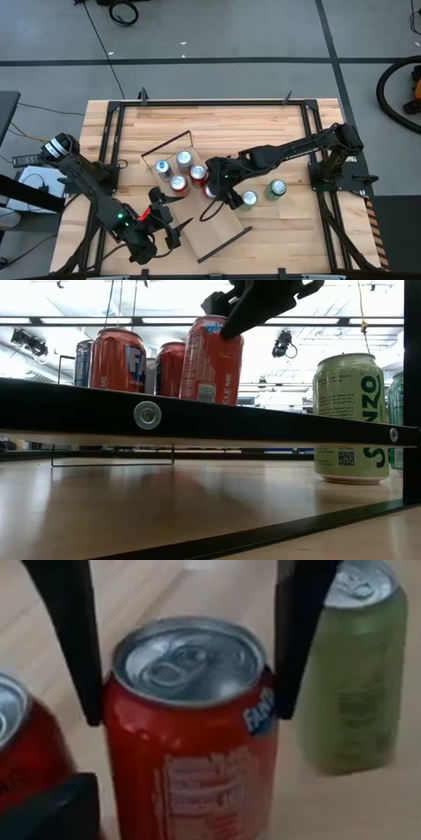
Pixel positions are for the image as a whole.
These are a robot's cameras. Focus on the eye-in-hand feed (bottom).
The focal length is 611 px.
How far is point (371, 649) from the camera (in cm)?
31.8
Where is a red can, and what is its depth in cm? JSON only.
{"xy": [190, 779], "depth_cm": 20.5}
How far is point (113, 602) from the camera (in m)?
0.579
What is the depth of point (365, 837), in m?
0.303
